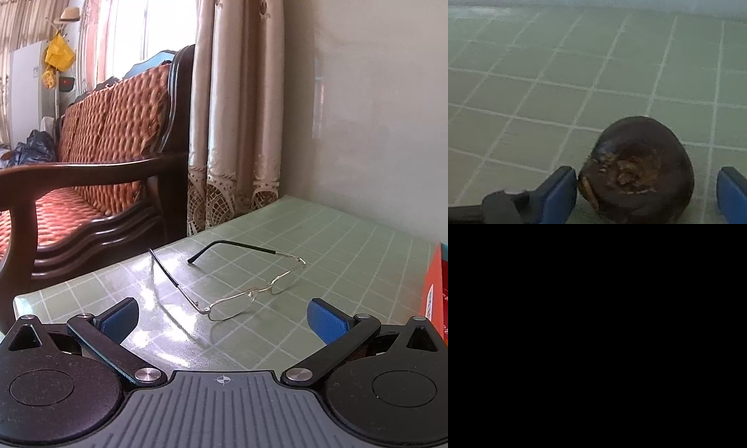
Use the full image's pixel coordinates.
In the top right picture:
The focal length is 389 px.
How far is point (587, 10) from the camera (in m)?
0.331
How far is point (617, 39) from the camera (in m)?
0.290
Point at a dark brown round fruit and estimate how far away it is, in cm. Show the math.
Location: (638, 183)
Endpoints: (596, 141), (683, 213)
Size in the image = sqrt((683 - 596)^2 + (213 - 141)^2) = 113 px
True size: about 4.6 cm
Depth = focal length * true size / size in the image = 389 * 4.6 / 113 = 15.8 cm
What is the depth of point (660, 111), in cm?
22.3
